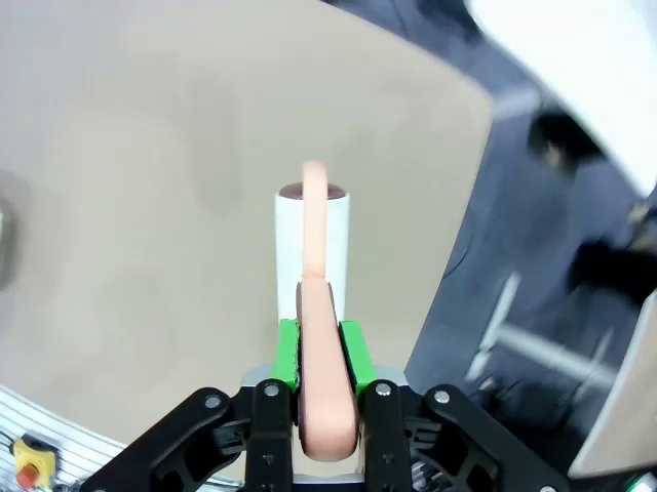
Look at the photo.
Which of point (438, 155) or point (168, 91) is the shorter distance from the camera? point (168, 91)
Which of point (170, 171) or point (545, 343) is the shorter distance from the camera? point (170, 171)
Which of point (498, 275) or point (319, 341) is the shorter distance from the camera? point (319, 341)
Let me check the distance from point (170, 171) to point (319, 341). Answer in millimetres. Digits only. 309
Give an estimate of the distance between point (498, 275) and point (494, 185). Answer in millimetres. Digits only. 382
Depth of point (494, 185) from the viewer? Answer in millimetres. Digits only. 1413
